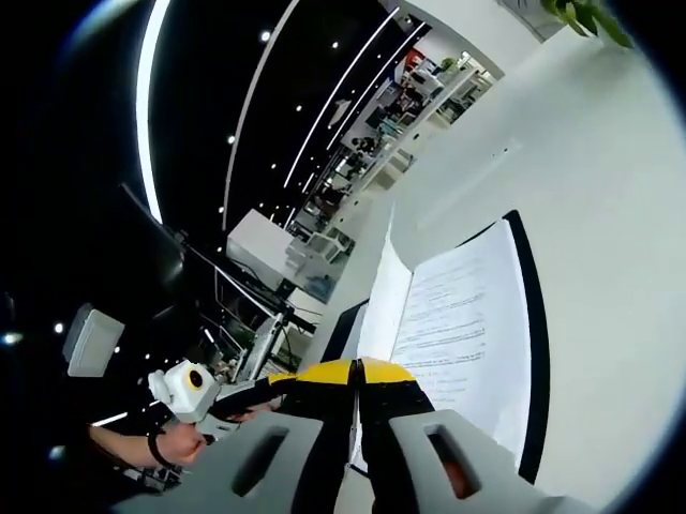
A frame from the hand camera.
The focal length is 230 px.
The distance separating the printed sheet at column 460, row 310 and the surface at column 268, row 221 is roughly 5195 millimetres.
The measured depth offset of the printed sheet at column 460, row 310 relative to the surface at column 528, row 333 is 91 millimetres.
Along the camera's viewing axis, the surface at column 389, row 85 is 3781 millimetres out.
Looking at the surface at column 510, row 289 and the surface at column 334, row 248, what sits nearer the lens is the surface at column 510, row 289.
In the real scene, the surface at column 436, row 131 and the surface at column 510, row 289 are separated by 2248 millimetres, point to point.
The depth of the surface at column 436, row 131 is 1865 millimetres.
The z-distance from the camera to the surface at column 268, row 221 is 4898 millimetres.
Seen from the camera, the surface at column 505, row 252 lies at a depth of 210 millimetres.
